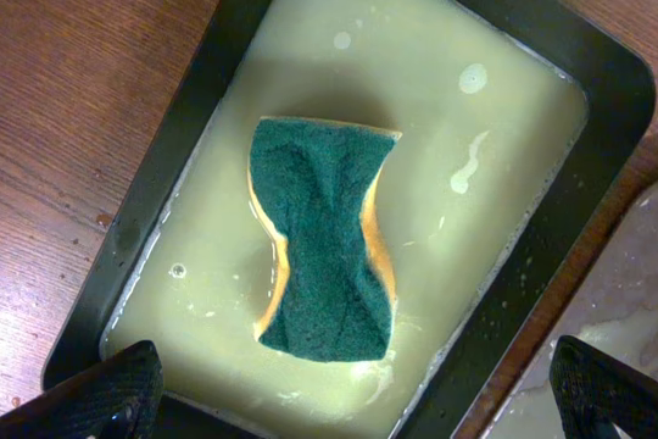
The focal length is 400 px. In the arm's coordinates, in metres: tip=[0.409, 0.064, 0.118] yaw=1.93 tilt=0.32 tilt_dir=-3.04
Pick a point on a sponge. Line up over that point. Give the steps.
Sponge: pixel (324, 238)
Where the gripper would land: (340, 264)
Gap right in the picture ≈ -0.007 m
Gap up in the picture ≈ 0.012 m
Picture right, in the arm's axes = (cos(yaw), sin(yaw)) = (cos(1.93), sin(1.93)) = (-0.352, 0.936)
Picture up, in the arm's axes = (-sin(yaw), cos(yaw)) = (-0.936, -0.352)
Move = gap right × picture right + gap up × picture up = -0.007 × (-0.352, 0.936) + 0.012 × (-0.936, -0.352) = (-0.009, -0.011) m
Goal = tip + move = (0.409, 0.064) + (-0.009, -0.011) = (0.400, 0.053) m
Length of the move = √((-0.009)² + (-0.011)²) = 0.014 m
Lined up before the move (within 0.02 m)? 0.014 < 0.02, so yes
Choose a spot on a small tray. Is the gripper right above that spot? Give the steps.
Small tray: pixel (608, 90)
Where the gripper would land: (340, 264)
Gap right in the picture ≈ 0.135 m
Gap up in the picture ≈ 0.084 m
Picture right, in the arm's axes = (cos(yaw), sin(yaw)) = (cos(1.93), sin(1.93)) = (-0.352, 0.936)
Picture up, in the arm's axes = (-sin(yaw), cos(yaw)) = (-0.936, -0.352)
Move = gap right × picture right + gap up × picture up = 0.135 × (-0.352, 0.936) + 0.084 × (-0.936, -0.352) = (-0.126, 0.097) m
Goal = tip + move = (0.409, 0.064) + (-0.126, 0.097) = (0.283, 0.161) m
Length of the move = √((-0.126)² + 0.097²) = 0.159 m
Lined up (within 0.02 m)? 0.159 ≥ 0.02, so no
